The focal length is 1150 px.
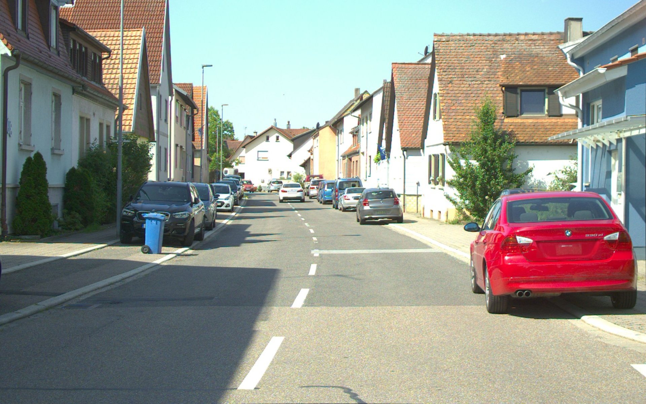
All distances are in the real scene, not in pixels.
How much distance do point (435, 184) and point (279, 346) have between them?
1601 inches

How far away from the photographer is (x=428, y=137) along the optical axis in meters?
59.3

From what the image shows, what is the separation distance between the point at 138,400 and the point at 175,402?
0.87ft

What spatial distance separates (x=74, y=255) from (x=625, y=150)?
11780 mm

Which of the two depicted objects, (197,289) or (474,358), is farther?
(197,289)

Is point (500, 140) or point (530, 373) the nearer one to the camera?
point (530, 373)

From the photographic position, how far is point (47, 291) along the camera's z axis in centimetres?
1652

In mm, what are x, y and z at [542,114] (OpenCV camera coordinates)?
(8758, -3275, 45632)

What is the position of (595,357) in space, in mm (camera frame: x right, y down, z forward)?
(2522, 1455, 10574)

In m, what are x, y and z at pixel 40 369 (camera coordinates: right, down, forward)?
(-2.36, 1.43, 9.68)

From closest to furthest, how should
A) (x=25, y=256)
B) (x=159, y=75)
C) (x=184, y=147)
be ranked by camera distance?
(x=25, y=256) < (x=159, y=75) < (x=184, y=147)

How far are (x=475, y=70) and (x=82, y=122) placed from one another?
58.0ft

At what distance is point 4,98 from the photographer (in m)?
27.7

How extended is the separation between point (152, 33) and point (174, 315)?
3998 centimetres

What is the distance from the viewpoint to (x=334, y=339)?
11867 millimetres

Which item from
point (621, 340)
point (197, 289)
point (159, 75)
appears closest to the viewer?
point (621, 340)

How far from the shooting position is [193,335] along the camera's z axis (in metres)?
12.2

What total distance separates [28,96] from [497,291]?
19.0 meters

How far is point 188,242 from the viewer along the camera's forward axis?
1259 inches

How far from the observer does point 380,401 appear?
841 cm

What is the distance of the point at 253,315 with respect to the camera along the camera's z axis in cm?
1403

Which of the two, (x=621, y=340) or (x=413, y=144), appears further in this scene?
(x=413, y=144)

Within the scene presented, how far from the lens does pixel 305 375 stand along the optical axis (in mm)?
9501
